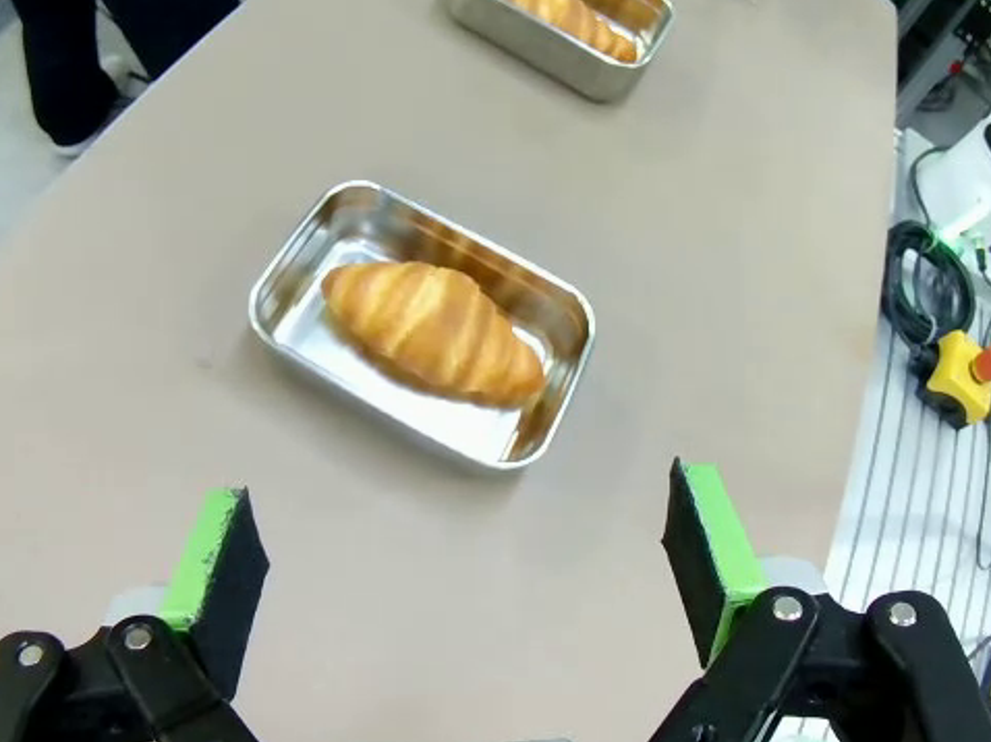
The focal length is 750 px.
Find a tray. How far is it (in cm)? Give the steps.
Position in the image: (359, 220)
Edges: (280, 251), (567, 399)
Size in pixels = √((567 - 280)² + (399 - 251)²) = 323 px
Actual size ≈ 19.2 cm
Distance from the camera = focal length × actual size / size in pixels = 750 × 19.2 / 323 = 44.6 cm
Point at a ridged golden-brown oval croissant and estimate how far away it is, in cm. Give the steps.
Position in the image: (426, 320)
Edges: (362, 264), (516, 403)
Size in pixels = √((516 - 362)² + (403 - 264)²) = 207 px
Actual size ≈ 12.7 cm
Distance from the camera = focal length × actual size / size in pixels = 750 × 12.7 / 207 = 46.0 cm
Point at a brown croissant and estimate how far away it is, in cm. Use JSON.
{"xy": [558, 9], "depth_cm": 61.3}
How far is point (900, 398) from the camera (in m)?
0.706
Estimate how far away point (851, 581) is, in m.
0.590
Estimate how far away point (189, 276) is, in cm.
46.6
